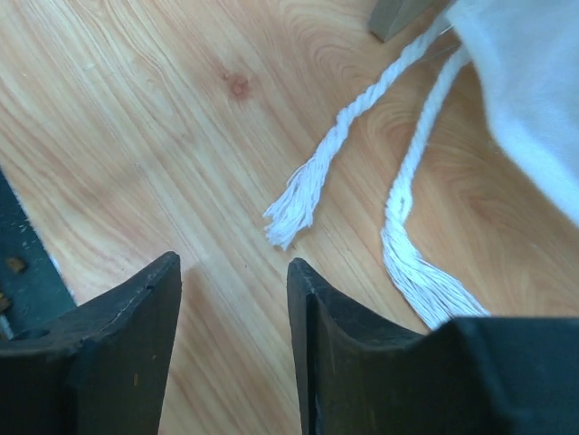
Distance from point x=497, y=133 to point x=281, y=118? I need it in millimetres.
It's about 94 millimetres.
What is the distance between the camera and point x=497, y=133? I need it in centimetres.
Roughly 12.6 centimetres.
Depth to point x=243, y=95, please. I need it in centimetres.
Somewhere near 18.9 centimetres.
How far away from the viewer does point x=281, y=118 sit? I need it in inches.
7.4 inches.
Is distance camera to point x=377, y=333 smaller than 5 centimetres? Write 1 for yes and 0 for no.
0
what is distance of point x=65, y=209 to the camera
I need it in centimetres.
Estimated at 16.5 centimetres.
